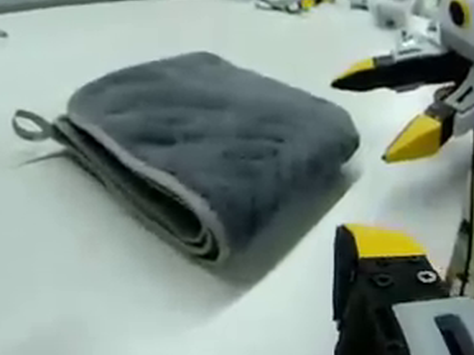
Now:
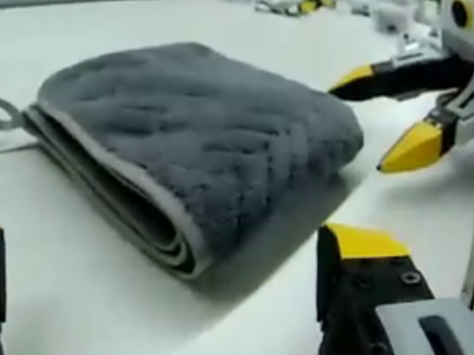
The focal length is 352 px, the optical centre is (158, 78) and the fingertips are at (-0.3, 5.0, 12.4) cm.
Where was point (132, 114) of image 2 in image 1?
[157, 126]
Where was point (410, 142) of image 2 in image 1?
[412, 133]
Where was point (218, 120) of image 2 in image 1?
[232, 130]
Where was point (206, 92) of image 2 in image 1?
[221, 104]
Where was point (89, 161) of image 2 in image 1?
[122, 170]
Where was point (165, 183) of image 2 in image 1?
[192, 186]
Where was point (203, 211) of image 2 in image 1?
[225, 209]
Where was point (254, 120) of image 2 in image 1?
[264, 130]
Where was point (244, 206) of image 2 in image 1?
[256, 205]
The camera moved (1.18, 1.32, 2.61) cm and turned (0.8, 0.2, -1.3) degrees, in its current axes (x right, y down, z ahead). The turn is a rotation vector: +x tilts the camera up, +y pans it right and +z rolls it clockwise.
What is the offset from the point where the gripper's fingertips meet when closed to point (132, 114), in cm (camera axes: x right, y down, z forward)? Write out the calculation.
Match in image 1: (157, 126)
Lens distortion: small
Without the rotation = (157, 126) rotated by (-0.8, -0.2, 1.3) degrees = (155, 131)
Disparity in x = 155 − 132 = 23 px
Pixels from centre = 155 − 158 = -3 px
Depth = (focal length × move right − pixels from centre × move ahead) ÷ disparity = (352 × 1.18 − (-3) × 2.61) ÷ 23 = (415.36 − (-7.83)) ÷ 23 = 423.19 ÷ 23 = 18.4 cm
Right of the camera = (x − centre x) × depth ÷ focal length = (132 − 158) × 18.4 ÷ 352 = -1.4 cm
Down from the camera = (y − centre y) × depth ÷ focal length = (114 − 78) × 18.4 ÷ 352 = 1.9 cm
Offset = (right, down, depth) − fingertips = (-1.4, 1.9, 18.4) − (-0.3, 5.0, 12.4) = (-1.1, -3.1, 6.0) cm
Would closing now pinch that exact spot? no
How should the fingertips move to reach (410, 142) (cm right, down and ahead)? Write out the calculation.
Match in image 1: (412, 133)
Lens distortion: too large to triangulate
Depth by eye ≈ 18.1 cm
Right of the camera ≈ 16.3 cm
Down from the camera ≈ 4.1 cm
Offset = (right, down, depth) − fingertips = (16.3, 4.1, 18.1) − (-0.3, 5.0, 12.4) = (16.6, -0.9, 5.7) cm
Would closing now pinch that exact spot? no
